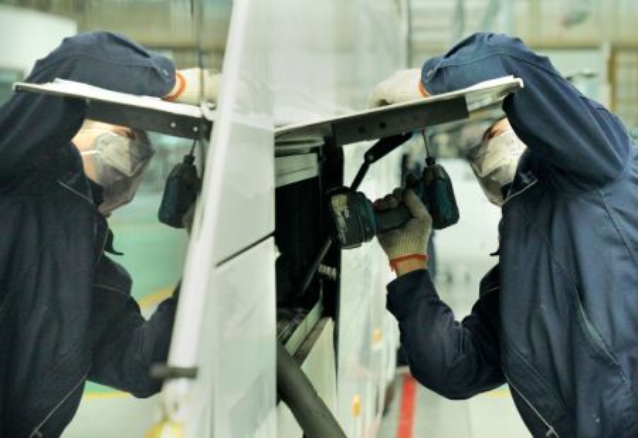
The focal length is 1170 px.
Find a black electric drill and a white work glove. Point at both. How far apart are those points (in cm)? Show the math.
Black electric drill: pixel (375, 221), depth ≈ 230.9 cm
White work glove: pixel (407, 231), depth ≈ 238.0 cm
Difference across the image ≈ 7.3 cm
Depth difference = 238.0 − 230.9 = 7.1 cm
Straight-line distance = √(difference across the image² + depth difference²) = √(7.3² + 7.1²) = 10.2 cm
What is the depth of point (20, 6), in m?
1.51
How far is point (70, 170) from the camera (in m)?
1.56
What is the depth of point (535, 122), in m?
2.01
